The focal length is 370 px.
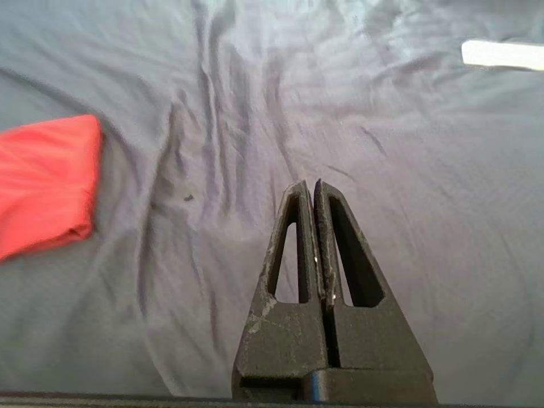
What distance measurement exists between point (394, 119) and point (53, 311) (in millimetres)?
362

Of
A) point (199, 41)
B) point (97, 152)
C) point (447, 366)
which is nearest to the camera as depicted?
point (447, 366)

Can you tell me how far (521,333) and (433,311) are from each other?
66mm

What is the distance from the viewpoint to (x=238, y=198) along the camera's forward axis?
334mm

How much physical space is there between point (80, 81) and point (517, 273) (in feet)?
1.672

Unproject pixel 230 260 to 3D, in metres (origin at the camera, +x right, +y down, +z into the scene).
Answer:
(-0.034, 0.046, 0.300)

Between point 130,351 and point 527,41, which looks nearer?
point 130,351

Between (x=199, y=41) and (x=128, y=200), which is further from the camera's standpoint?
(x=199, y=41)

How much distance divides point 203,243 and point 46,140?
0.654ft

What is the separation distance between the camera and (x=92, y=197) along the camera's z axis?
0.324 meters

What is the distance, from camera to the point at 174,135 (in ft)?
1.251

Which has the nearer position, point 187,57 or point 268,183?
point 268,183

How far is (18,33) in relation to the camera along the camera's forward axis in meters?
0.528

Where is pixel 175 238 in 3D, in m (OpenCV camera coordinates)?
(-0.082, 0.030, 0.314)

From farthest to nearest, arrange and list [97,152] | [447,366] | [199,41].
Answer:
[199,41], [97,152], [447,366]

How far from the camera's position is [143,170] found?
0.354 meters

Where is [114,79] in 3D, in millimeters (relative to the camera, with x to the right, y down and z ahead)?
(-192, -153, 450)

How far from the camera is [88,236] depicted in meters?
0.311

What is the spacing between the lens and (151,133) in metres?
0.385

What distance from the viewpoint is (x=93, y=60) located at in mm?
479

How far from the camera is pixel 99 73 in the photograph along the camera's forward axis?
45.9 cm

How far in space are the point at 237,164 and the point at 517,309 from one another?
26.8 centimetres

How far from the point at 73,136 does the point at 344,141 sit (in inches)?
10.71
